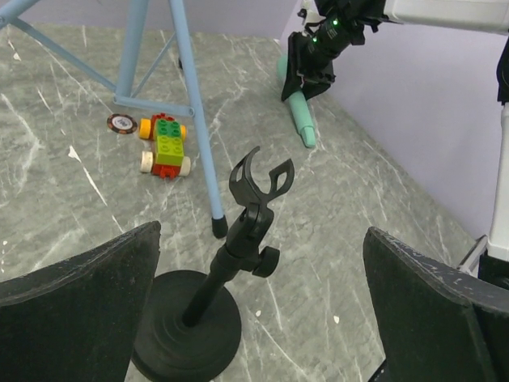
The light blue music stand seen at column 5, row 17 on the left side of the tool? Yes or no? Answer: yes
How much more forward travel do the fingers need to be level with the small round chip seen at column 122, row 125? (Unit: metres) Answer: 0.297 m
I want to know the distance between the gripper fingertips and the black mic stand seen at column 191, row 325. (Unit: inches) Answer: 9.0 in
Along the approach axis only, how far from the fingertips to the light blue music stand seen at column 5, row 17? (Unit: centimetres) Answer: 26.5 cm
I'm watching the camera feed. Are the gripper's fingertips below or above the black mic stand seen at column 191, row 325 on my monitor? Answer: above
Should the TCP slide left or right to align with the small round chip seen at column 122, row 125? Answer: left
